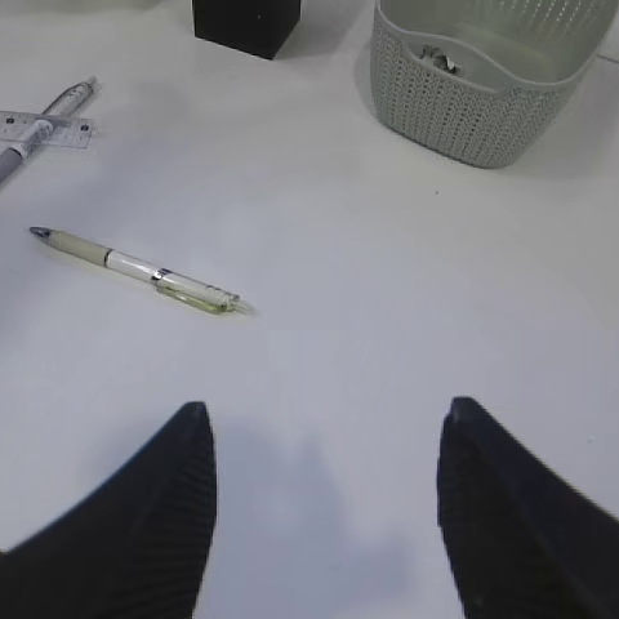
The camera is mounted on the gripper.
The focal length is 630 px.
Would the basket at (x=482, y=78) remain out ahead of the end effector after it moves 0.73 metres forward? No.
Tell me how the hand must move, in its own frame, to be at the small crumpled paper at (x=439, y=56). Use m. 0.082 to the right / 0.037 up / 0.344 forward
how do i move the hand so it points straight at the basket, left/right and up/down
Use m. 0.111 to the right / 0.024 up
